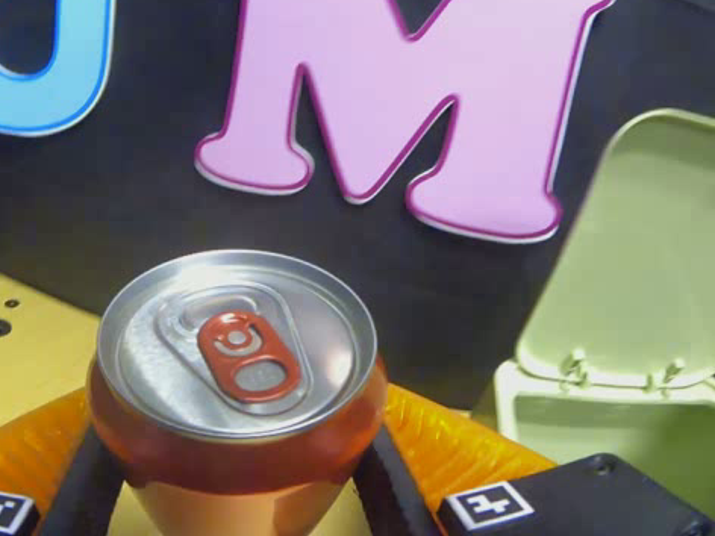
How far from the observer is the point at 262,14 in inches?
13.95

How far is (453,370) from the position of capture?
586 millimetres

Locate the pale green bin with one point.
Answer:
[662, 441]

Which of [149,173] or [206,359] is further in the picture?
[149,173]

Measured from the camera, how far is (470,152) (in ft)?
1.352

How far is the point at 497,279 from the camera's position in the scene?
0.488m

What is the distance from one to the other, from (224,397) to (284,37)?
0.379m

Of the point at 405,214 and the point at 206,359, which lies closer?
the point at 206,359

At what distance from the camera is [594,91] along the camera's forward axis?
0.371 metres

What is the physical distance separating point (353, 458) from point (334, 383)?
2.6 cm

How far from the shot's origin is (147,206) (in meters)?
0.489

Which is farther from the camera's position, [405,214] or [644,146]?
[405,214]

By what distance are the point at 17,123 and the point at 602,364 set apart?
0.618 m

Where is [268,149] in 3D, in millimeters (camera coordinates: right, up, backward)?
(-80, 124, -428)

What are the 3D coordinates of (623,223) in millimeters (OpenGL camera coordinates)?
(151, 19, -241)

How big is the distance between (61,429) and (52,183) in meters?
0.511

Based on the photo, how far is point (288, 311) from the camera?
0.308 ft

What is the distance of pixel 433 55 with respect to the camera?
36.5cm

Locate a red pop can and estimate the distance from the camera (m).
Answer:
(231, 418), 0.078 m
